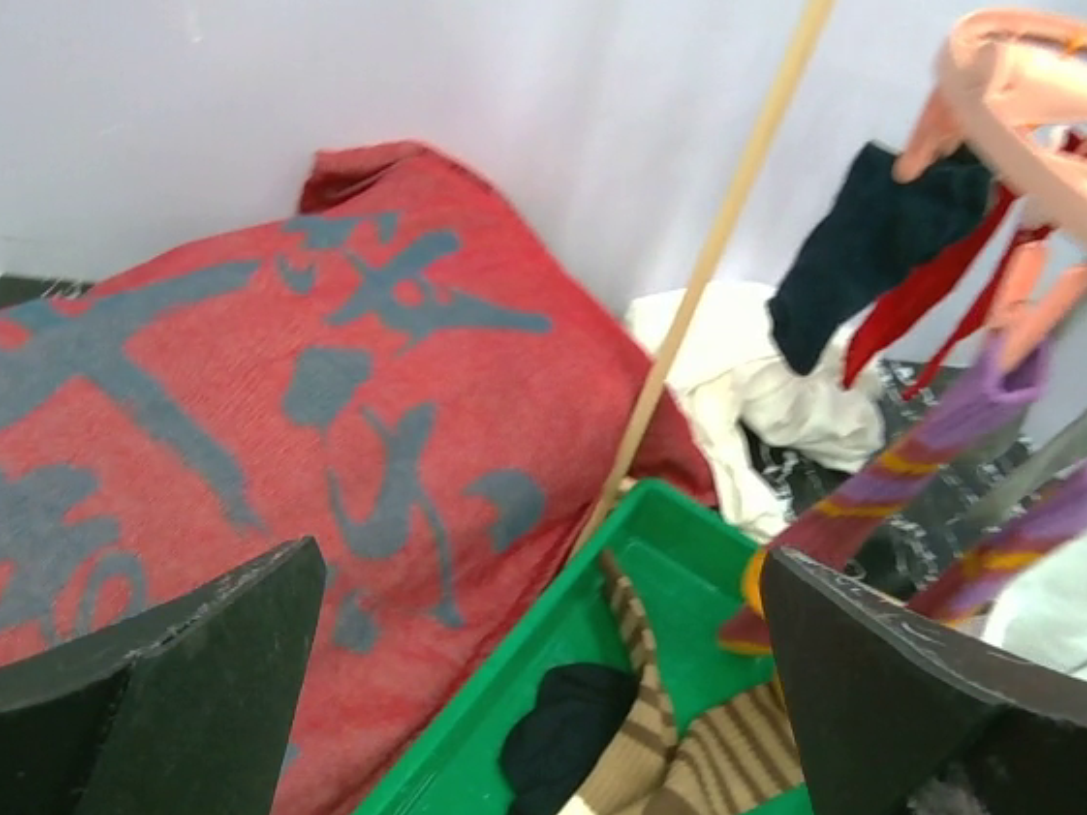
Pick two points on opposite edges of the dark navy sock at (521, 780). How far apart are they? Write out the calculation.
Real size ≈ 4.8 cm
Opposite edges: (498, 765), (562, 806)
Size in the image = sqrt((562 - 498)^2 + (806 - 765)^2) = 76 px
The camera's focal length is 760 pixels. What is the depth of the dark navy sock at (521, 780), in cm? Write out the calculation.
Depth = focal length * real size / size in the image = 760 * 4.8 / 76 = 48.0 cm
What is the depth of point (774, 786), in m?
0.508
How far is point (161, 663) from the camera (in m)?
0.088
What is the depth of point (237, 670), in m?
0.108
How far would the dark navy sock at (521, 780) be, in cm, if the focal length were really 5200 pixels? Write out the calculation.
Depth = focal length * real size / size in the image = 5200 * 4.8 / 76 = 328.4 cm
